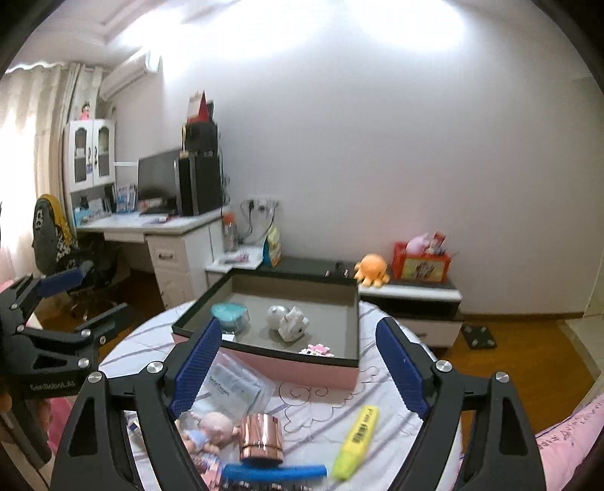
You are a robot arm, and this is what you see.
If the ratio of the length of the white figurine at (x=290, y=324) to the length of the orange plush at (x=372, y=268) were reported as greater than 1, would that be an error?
Yes
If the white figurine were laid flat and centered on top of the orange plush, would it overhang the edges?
No
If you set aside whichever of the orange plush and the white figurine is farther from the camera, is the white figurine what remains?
Yes
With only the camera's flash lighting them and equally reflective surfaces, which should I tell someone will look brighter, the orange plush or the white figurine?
The white figurine
